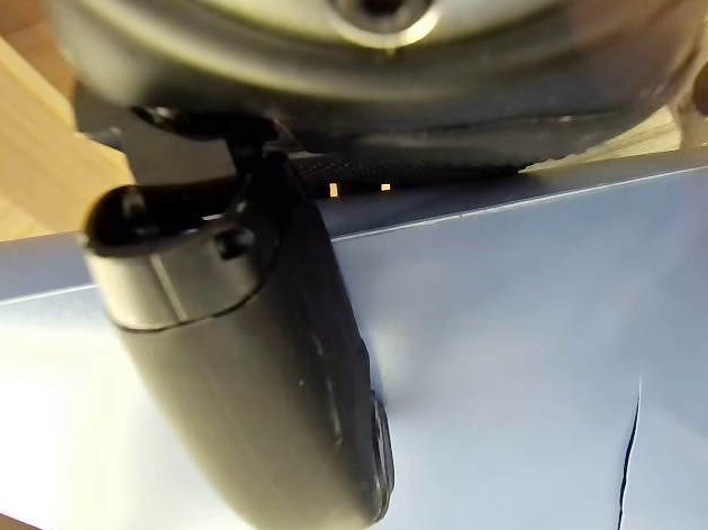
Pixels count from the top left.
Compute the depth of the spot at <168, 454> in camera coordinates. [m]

About 0.104 m.

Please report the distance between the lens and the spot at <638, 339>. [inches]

About 3.7 in.

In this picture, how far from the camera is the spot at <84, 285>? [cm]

About 8.1 cm.

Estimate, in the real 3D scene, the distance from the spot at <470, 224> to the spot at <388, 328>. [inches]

About 1.3 in.

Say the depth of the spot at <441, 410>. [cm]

About 10.0 cm.

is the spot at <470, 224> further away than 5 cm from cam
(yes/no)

Yes.

